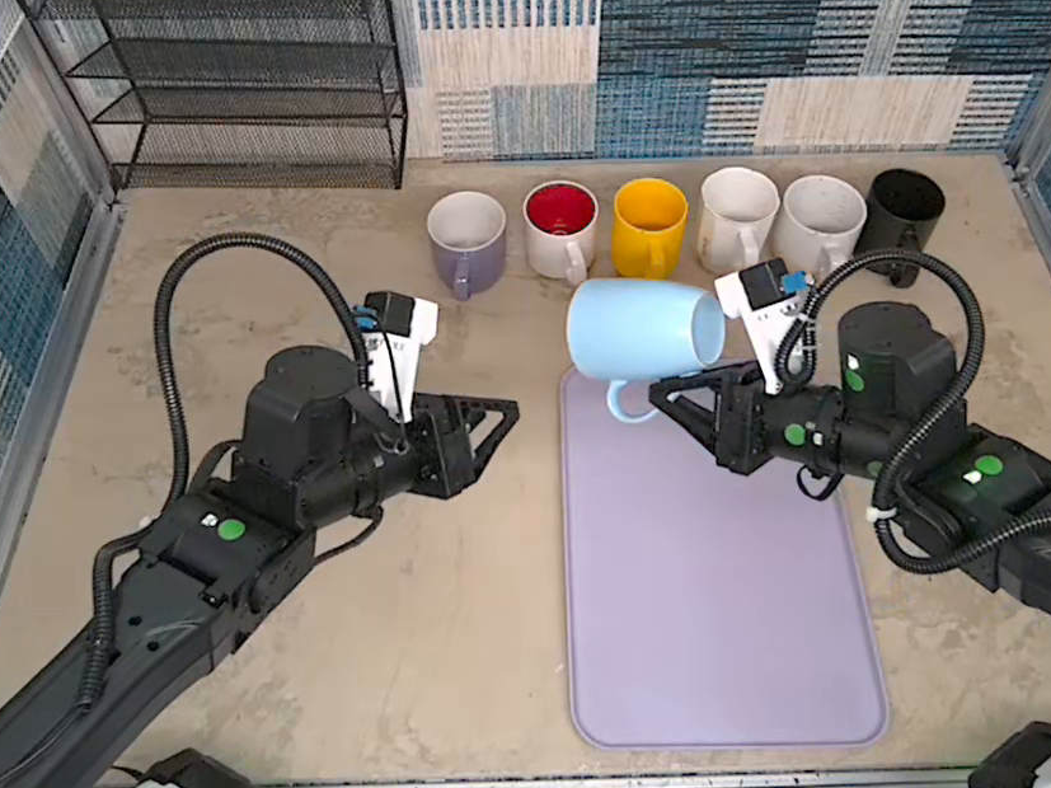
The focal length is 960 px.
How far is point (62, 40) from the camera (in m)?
1.111
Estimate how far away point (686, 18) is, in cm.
111.9
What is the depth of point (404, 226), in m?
1.169
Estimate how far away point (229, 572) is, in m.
0.548
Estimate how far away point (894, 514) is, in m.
0.600
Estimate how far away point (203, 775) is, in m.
0.669
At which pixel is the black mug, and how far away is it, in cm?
(904, 203), 107.0 cm
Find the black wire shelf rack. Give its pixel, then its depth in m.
(207, 45), 1.124 m
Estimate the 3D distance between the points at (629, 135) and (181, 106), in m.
0.564
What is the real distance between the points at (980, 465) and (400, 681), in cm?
52.2
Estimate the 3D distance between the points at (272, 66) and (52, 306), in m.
0.390
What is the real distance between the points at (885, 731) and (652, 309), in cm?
40.9
